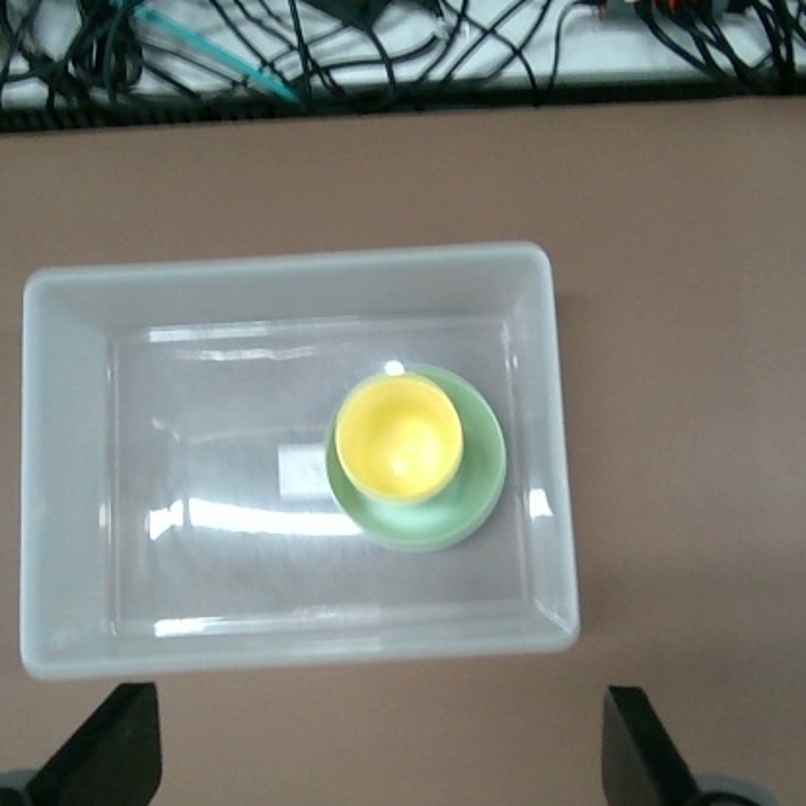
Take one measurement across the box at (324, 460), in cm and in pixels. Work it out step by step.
Real size ≈ 32.4 cm
Endpoints: (22, 477), (564, 447)
Size in pixels = √((564 - 22)² + (477 - 447)²) = 543 px
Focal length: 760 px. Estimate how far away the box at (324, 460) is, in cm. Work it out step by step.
Depth = focal length · real size / size in pixels = 760 · 32.4 / 543 = 45.3 cm
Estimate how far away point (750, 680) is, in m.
0.525
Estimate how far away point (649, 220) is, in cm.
56.7
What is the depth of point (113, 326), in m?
0.537
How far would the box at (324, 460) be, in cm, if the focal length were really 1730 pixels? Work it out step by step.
Depth = focal length · real size / size in pixels = 1730 · 32.4 / 543 = 103.2 cm
